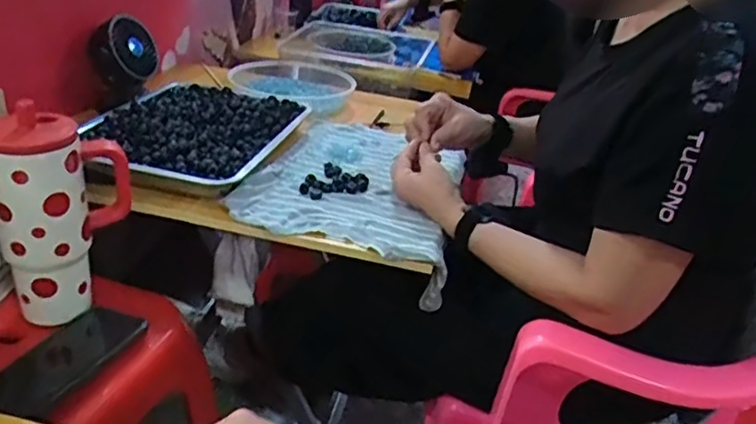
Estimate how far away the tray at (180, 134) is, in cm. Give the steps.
Edge pixels: (78, 131), (309, 111)
Physical size ≈ 35.0 cm
Size in the image = √((309 − 78)² + (131 − 111)²) = 232 px
Focal length ≈ 640 px
Depth = focal length × physical size / size in the image = 640 × 35.0 / 232 = 96.6 cm
